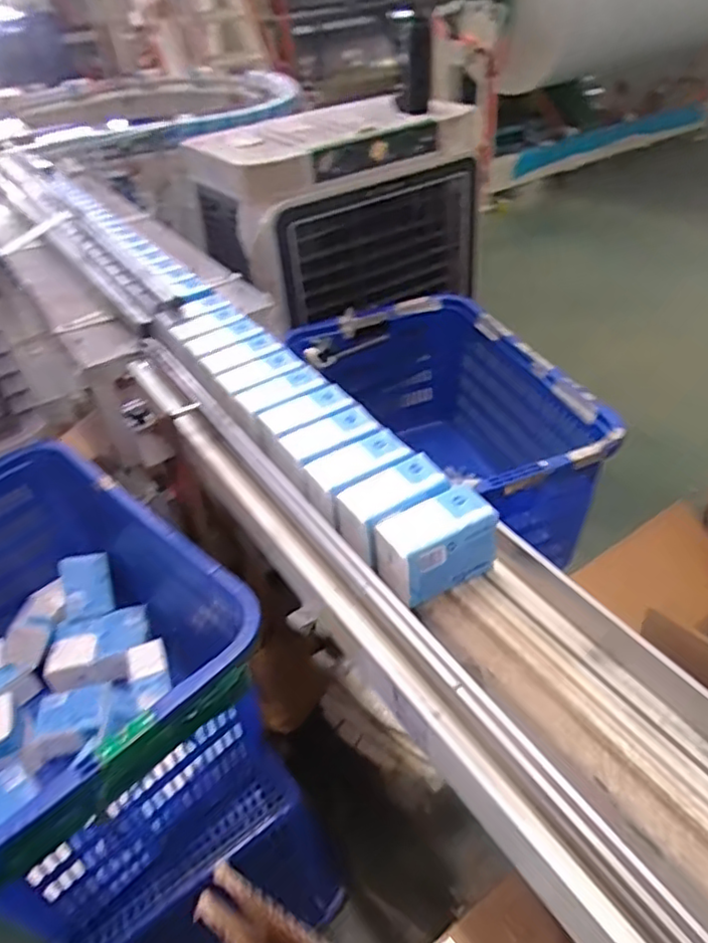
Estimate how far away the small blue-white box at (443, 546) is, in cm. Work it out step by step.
Opposite edges: (378, 574), (498, 515)
Physical size ≈ 14.8 cm
Apparent size = √((498 - 378)² + (574 - 515)²) = 134 px
Focal length ≈ 650 px
Depth = focal length × physical size / apparent size = 650 × 14.8 / 134 = 71.8 cm
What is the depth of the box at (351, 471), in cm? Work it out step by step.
Opposite edges: (312, 505), (391, 431)
Physical size ≈ 13.3 cm
Apparent size = √((391 - 312)² + (505 - 431)²) = 108 px
Depth = focal length × physical size / apparent size = 650 × 13.3 / 108 = 80.0 cm
